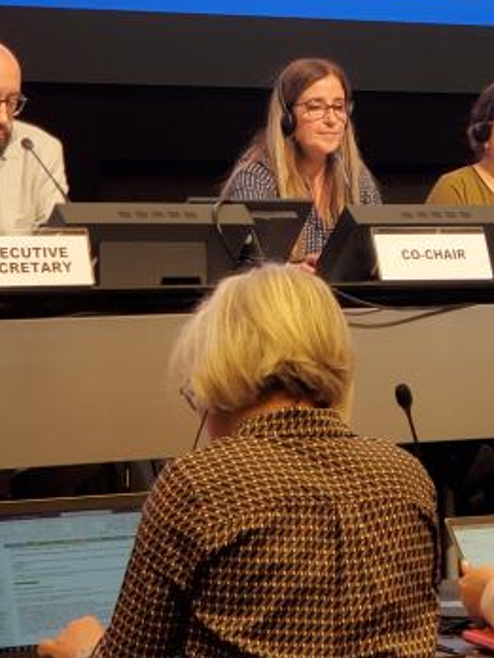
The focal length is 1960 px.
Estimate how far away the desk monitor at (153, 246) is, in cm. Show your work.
Edges: (49, 225), (253, 225)
Physical size across the view ≈ 35.7 cm
Size in pixels = 253 - 49 = 204 px
Distance = focal length × physical size / size in pixels = 1960 × 35.7 / 204 = 343.0 cm
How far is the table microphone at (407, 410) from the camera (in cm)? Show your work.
Edges: (400, 382), (417, 453)
Physical size across the view ≈ 11.6 cm
Size in pixels = √((417 - 400)² + (453 - 382)²) = 73 px
Distance = focal length × physical size / size in pixels = 1960 × 11.6 / 73 = 311.5 cm
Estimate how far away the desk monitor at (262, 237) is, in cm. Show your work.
Edges: (187, 201), (311, 206)
Physical size across the view ≈ 22.7 cm
Size in pixels = √((311 - 187)² + (206 - 201)²) = 124 px
Distance = focal length × physical size / size in pixels = 1960 × 22.7 / 124 = 358.8 cm
